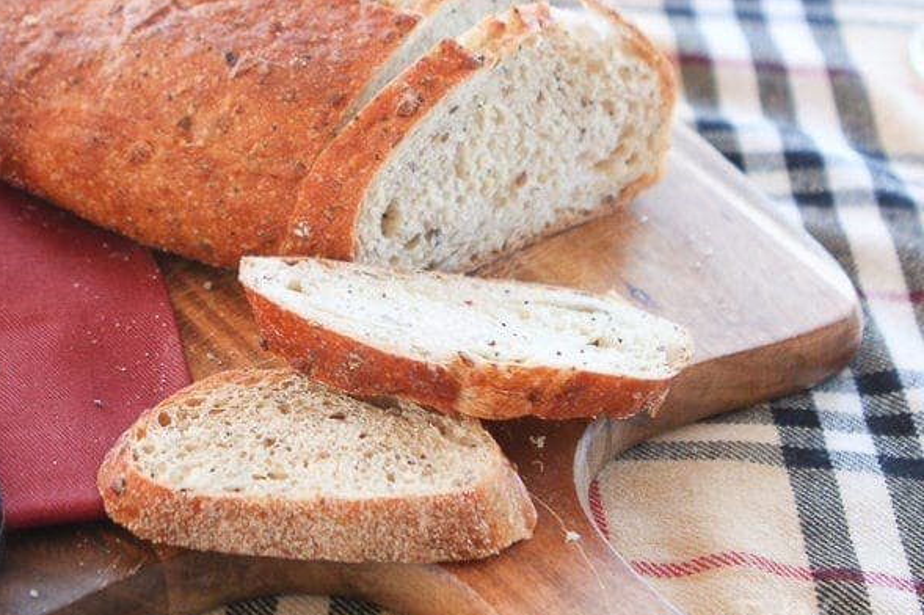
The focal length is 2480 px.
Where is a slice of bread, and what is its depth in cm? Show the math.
Location: (463, 338)
Edge pixels: (251, 303), (678, 371)
Size in pixels = sqrt((678 - 251)**2 + (371 - 303)**2) = 432 px
Real size ~ 10.4 cm
Distance = focal length * real size / size in pixels = 2480 * 10.4 / 432 = 59.7 cm
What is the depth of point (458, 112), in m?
0.635
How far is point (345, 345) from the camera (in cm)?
58.8
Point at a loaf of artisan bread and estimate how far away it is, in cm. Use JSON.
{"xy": [231, 47], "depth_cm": 65.4}
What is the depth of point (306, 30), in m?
0.650
